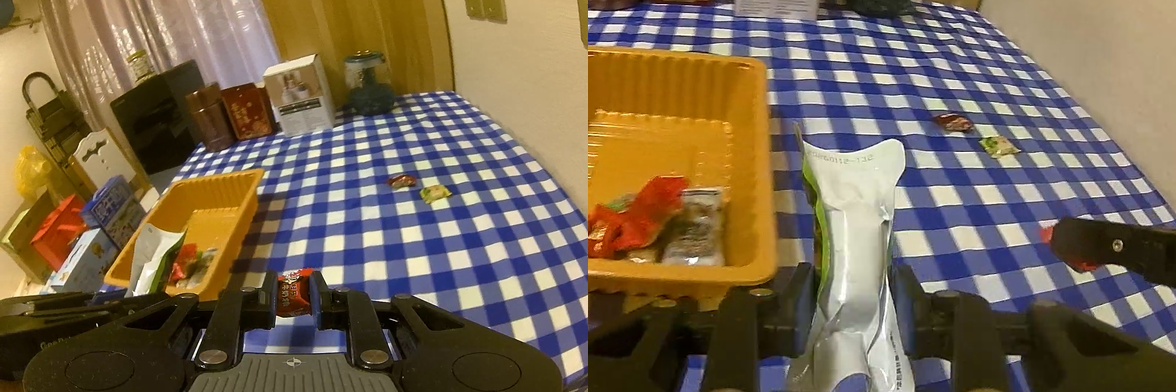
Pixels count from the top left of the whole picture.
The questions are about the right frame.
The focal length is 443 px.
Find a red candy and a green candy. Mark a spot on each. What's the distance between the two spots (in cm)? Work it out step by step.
Red candy: pixel (953, 123), depth: about 52.4 cm
Green candy: pixel (999, 145), depth: about 51.4 cm
Gap in the image plane: about 6.2 cm
Depth gap = 52.4 - 51.4 = 1.0 cm
Straight-line distance = sqrt(gap in the image plane^2 + depth gap^2) = sqrt(6.2^2 + 1.0^2) = 6.3 cm
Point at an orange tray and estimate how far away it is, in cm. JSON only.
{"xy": [632, 271], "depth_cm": 22.7}
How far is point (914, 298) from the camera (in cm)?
10.7
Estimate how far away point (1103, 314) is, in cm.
35.1
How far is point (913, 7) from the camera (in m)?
0.843
